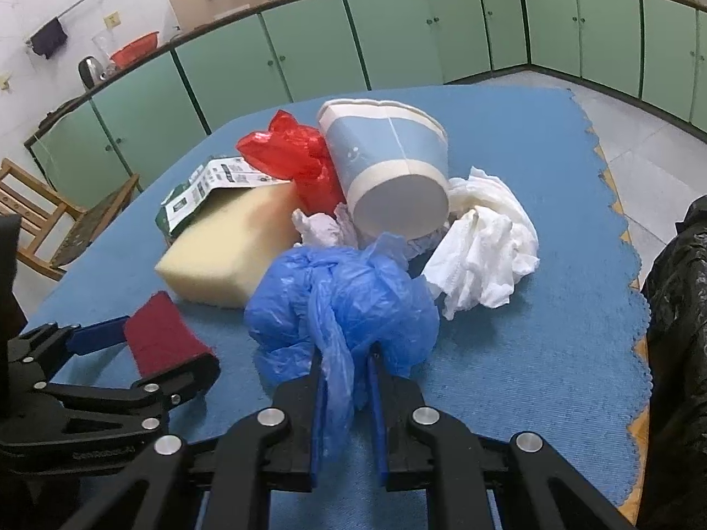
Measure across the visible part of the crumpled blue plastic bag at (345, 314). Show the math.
Physical span ~ 7.9 cm
Endpoints: (274, 388), (407, 251)
Apparent span = sqrt((407 - 274)**2 + (388 - 251)**2) = 191 px
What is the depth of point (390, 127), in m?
0.17
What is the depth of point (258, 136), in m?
0.18
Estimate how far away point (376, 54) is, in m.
1.55
